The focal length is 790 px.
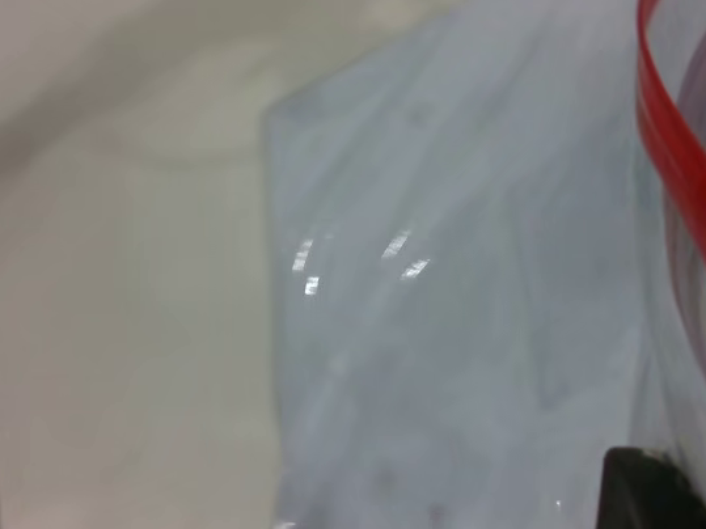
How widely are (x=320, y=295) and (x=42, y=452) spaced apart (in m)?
0.163

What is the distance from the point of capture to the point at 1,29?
59.4 centimetres

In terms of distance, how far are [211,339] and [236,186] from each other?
7.7cm

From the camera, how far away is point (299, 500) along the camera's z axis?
27.4 centimetres

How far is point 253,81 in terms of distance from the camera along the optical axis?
0.401 m

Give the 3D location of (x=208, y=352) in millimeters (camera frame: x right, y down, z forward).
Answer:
(-61, 38, 339)

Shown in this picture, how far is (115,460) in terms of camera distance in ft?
1.119

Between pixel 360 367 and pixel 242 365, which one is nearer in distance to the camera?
pixel 360 367

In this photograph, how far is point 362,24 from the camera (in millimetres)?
376

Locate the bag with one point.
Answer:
(470, 293)

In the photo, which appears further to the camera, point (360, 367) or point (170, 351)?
point (170, 351)

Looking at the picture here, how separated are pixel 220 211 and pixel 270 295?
0.200 feet

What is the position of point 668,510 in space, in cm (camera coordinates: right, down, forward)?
(4.0, 3.2, 10.2)

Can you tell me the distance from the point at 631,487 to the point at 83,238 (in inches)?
14.42

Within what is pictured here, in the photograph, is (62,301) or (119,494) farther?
(62,301)

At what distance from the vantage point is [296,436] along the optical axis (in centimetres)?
28.2

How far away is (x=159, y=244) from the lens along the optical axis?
0.388 metres

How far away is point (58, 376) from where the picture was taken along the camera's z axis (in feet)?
1.268
